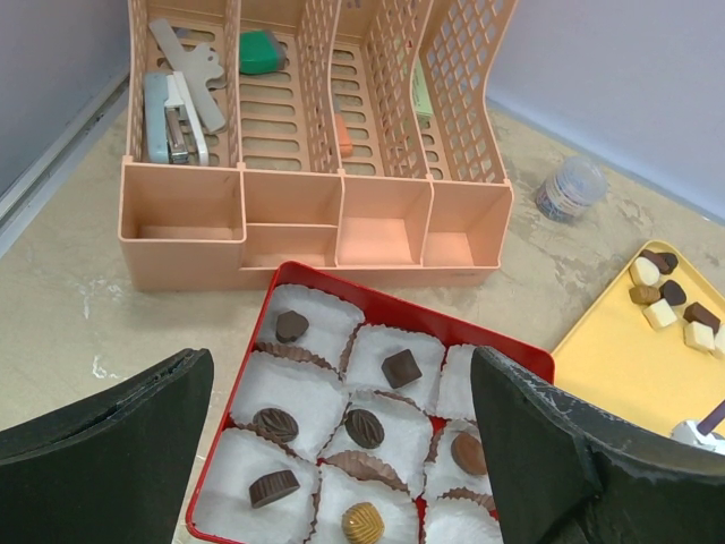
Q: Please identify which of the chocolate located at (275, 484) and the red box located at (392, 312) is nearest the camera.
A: the chocolate
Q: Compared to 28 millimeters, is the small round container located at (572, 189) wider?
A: yes
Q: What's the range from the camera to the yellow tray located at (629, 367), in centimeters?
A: 50.9 centimeters
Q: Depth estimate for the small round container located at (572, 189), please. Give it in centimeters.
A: 54.0 centimeters
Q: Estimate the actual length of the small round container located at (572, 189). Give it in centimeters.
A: 7.7 centimeters
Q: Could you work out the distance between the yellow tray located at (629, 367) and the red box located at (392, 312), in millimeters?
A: 280 millimeters
